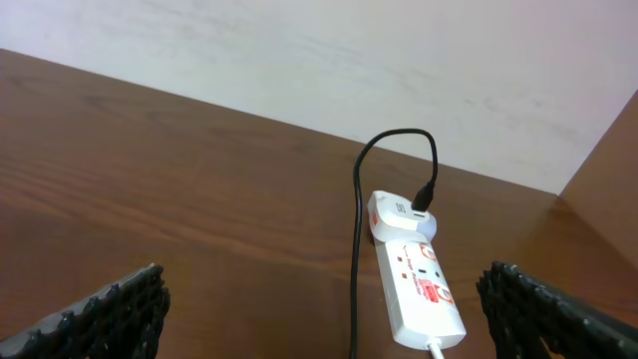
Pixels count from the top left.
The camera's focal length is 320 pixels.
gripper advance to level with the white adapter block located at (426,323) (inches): 5.0
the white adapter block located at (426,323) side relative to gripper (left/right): right
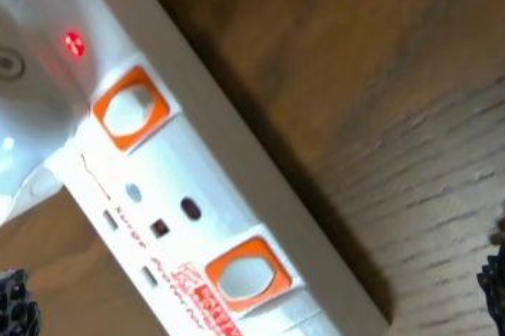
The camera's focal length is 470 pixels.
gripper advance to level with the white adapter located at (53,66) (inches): 1.7
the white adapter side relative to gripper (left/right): left
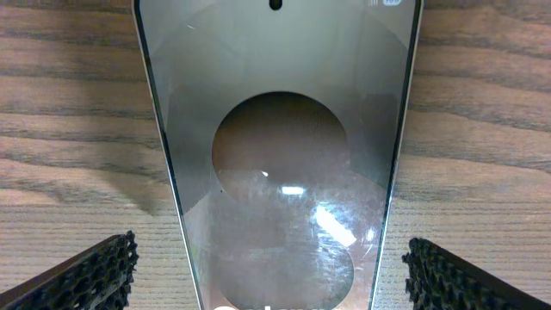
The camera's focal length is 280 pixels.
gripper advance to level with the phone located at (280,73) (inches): 0.8
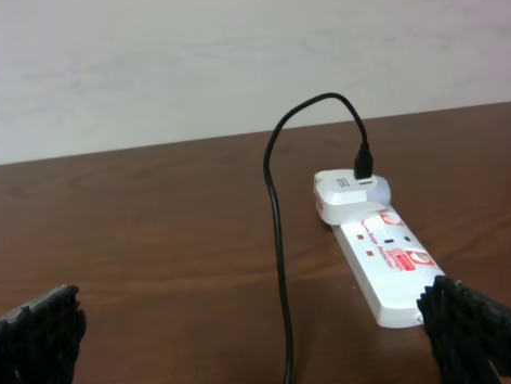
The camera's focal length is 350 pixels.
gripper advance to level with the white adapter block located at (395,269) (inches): 6.2
